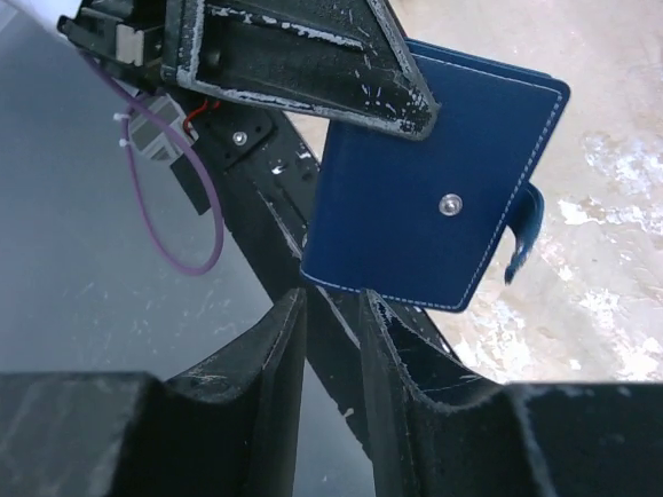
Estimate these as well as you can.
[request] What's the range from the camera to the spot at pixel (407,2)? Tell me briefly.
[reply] Relative to the camera, the spot at pixel (407,2) sits at a depth of 40 centimetres.
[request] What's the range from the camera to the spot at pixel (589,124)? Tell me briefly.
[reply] Relative to the camera, the spot at pixel (589,124) sits at a depth of 35 centimetres.
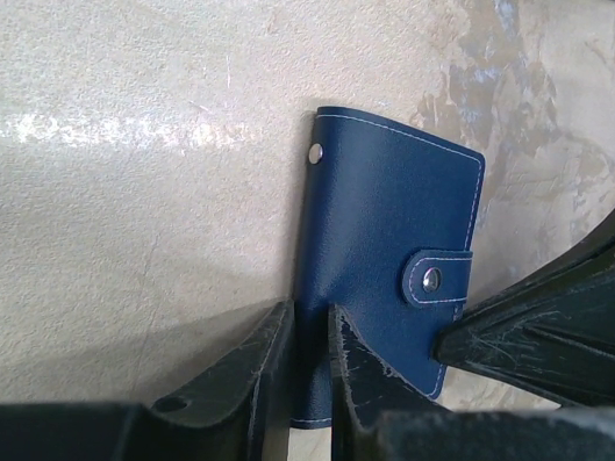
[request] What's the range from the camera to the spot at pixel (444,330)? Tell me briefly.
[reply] Relative to the camera, the spot at pixel (444,330) sits at a depth of 18 centimetres.
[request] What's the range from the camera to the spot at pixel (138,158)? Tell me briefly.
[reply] Relative to the camera, the spot at pixel (138,158) sits at a depth of 12 centimetres.
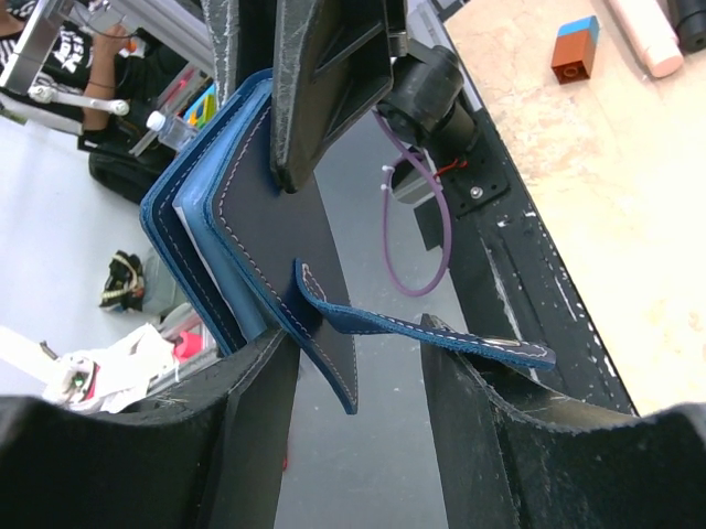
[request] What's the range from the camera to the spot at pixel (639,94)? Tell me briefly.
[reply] Relative to the camera, the spot at pixel (639,94) sits at a depth of 42 centimetres.
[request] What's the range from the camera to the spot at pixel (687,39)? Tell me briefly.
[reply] Relative to the camera, the spot at pixel (687,39) sits at a depth of 38 centimetres.
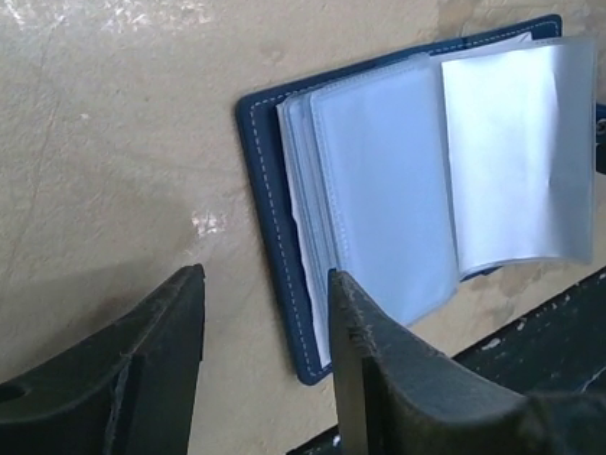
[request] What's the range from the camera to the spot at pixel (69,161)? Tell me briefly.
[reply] Relative to the camera, the spot at pixel (69,161) sits at a depth of 14 centimetres.
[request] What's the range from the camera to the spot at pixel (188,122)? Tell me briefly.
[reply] Relative to the camera, the spot at pixel (188,122) sits at a depth of 16 centimetres.
